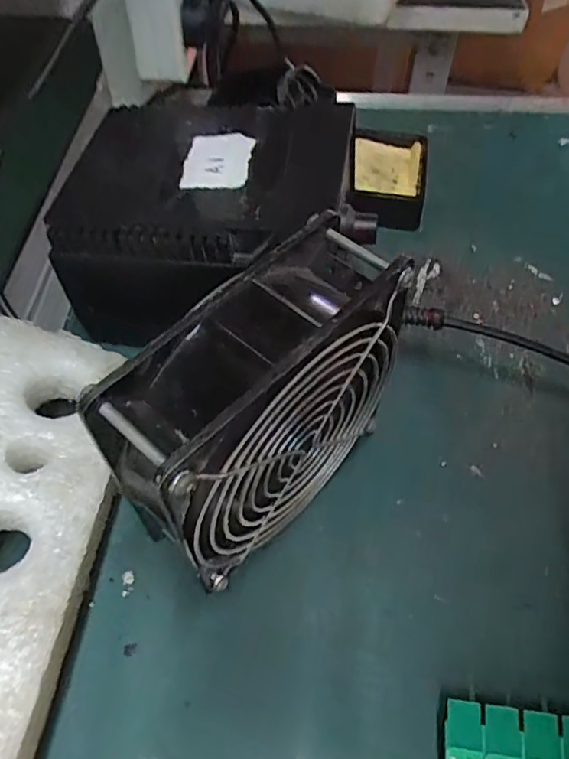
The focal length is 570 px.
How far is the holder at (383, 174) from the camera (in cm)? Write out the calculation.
Endpoints: (387, 132), (387, 228)
Real size ≈ 6.5 cm
Size in pixels = 228 − 132 = 96 px
Distance = focal length × real size ÷ size in pixels = 570 × 6.5 ÷ 96 = 38.6 cm
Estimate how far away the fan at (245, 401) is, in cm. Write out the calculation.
Endpoints: (117, 485), (412, 260)
Real size ≈ 14.9 cm
Size in pixels = √((412 − 117)² + (485 − 260)²) = 371 px
Distance = focal length × real size ÷ size in pixels = 570 × 14.9 ÷ 371 = 22.9 cm
